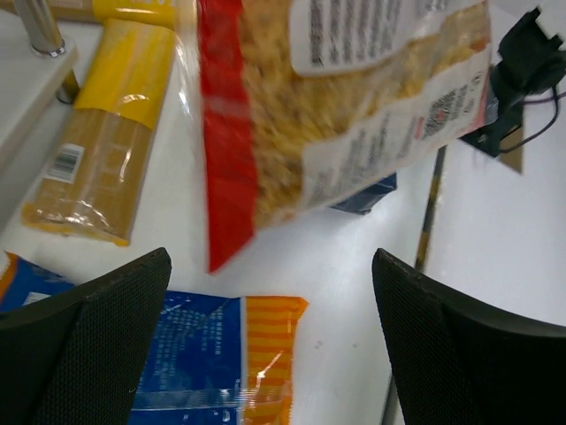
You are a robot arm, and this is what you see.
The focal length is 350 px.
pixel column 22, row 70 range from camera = 11.8 in
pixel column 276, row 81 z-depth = 5.2 in
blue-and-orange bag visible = Yep
